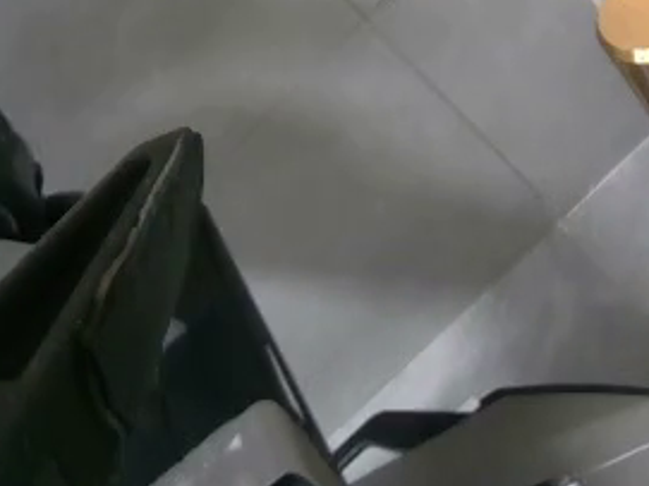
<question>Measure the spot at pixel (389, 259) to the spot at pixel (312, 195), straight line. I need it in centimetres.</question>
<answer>approx 12.8 centimetres</answer>
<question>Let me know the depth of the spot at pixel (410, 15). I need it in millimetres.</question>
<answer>The spot at pixel (410, 15) sits about 630 millimetres away.</answer>
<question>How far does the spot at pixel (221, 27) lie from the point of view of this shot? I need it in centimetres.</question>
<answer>Its depth is about 60.6 centimetres.</answer>
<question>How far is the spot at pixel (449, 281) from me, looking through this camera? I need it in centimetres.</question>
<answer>Its depth is about 86.3 centimetres.</answer>
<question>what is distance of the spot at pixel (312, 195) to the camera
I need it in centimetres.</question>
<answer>Approximately 73.9 centimetres.</answer>
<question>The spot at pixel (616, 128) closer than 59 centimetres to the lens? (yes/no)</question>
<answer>no</answer>
